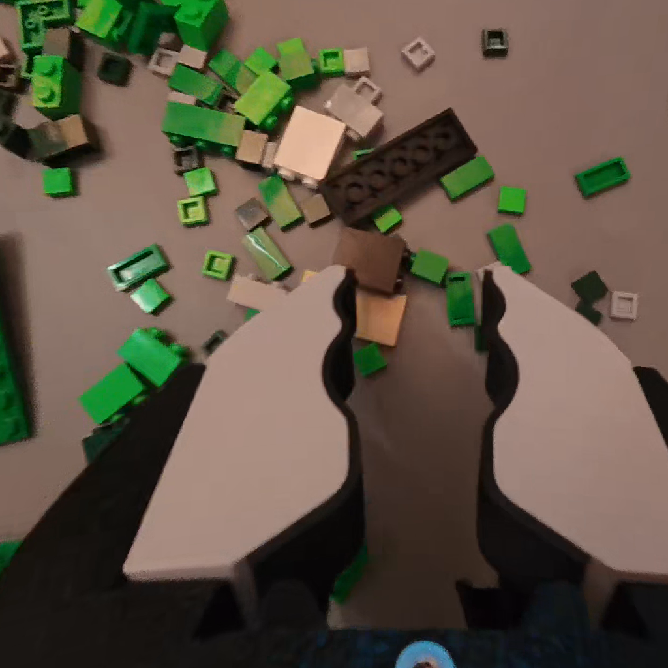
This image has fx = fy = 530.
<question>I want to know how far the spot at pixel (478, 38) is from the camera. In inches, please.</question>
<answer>6.4 in</answer>
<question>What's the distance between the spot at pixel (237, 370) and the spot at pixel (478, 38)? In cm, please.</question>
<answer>13.8 cm</answer>
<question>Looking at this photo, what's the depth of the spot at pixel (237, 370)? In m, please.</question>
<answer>0.097 m</answer>
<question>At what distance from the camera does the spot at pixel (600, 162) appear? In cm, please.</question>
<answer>15.4 cm</answer>
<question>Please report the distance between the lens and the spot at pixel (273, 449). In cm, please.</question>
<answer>8.1 cm</answer>
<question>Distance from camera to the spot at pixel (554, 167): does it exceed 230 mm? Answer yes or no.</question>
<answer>No</answer>
